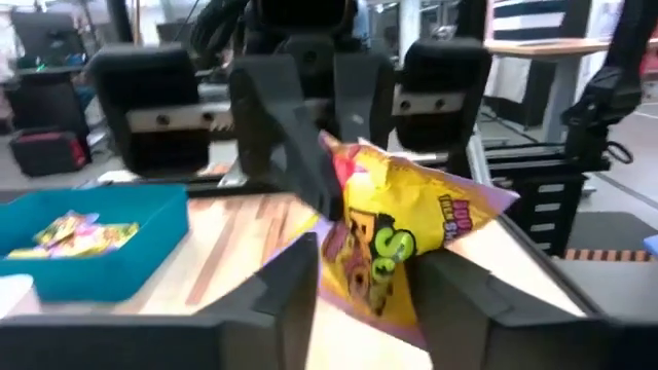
Tell me whether the blue tray at (x=104, y=278) or the yellow candy packet at (x=416, y=207) is closer to the end effector's fingertips.
A: the blue tray B: the yellow candy packet
Answer: B
